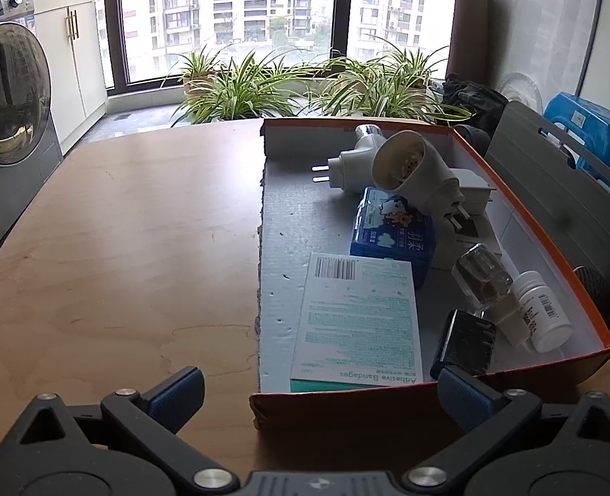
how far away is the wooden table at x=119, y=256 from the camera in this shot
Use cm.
28 cm.
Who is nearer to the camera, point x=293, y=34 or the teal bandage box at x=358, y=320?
The teal bandage box at x=358, y=320.
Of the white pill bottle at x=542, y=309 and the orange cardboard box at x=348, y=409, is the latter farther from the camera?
Nope.
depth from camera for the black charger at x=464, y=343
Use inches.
8 in.
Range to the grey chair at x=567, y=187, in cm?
63 cm.
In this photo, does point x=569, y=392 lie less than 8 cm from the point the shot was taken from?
Nope.
